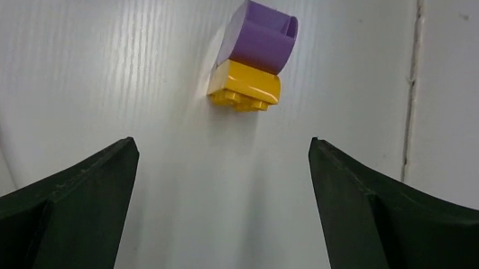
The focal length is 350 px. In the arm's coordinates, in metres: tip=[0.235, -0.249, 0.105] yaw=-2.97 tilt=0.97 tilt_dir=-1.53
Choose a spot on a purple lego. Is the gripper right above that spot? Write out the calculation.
Purple lego: pixel (259, 32)
Spot straight below the gripper: (201, 144)
Gap right in the image ~ 0.026 m
Gap up in the image ~ 0.061 m
Image right, in the arm's axes = (cos(yaw), sin(yaw)) = (cos(-2.97), sin(-2.97)) = (-0.985, -0.171)
Image up, in the arm's axes = (-sin(yaw), cos(yaw)) = (0.171, -0.985)
Move = gap right * image right + gap up * image up = 0.026 * (-0.985, -0.171) + 0.061 * (0.171, -0.985) = (-0.015, -0.065) m
New position = tip + move = (0.235, -0.249) + (-0.015, -0.065) = (0.220, -0.314) m
Distance to move = sqrt((-0.015)**2 + (-0.065)**2) = 0.067 m
Lined up (within 0.02 m)? 0.067 >= 0.02, so no
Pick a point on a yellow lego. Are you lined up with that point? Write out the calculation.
Yellow lego: pixel (247, 88)
Spot straight below the gripper: (201, 144)
Gap right in the image ~ 0.020 m
Gap up in the image ~ 0.031 m
Image right, in the arm's axes = (cos(yaw), sin(yaw)) = (cos(-2.97), sin(-2.97)) = (-0.985, -0.171)
Image up, in the arm's axes = (-sin(yaw), cos(yaw)) = (0.171, -0.985)
Move = gap right * image right + gap up * image up = 0.020 * (-0.985, -0.171) + 0.031 * (0.171, -0.985) = (-0.014, -0.034) m
New position = tip + move = (0.235, -0.249) + (-0.014, -0.034) = (0.221, -0.283) m
Distance to move = sqrt((-0.014)**2 + (-0.034)**2) = 0.037 m
Lined up (within 0.02 m)? 0.037 >= 0.02, so no
